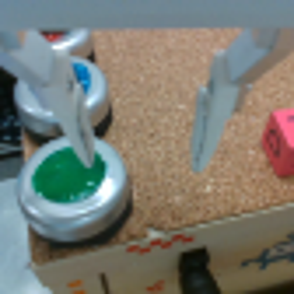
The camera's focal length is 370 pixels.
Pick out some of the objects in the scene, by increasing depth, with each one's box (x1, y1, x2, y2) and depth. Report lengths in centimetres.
green push button: [32, 147, 105, 203], 22.2 cm
pink cube: [262, 108, 294, 175], 25.9 cm
black knob: [178, 248, 220, 294], 29.1 cm

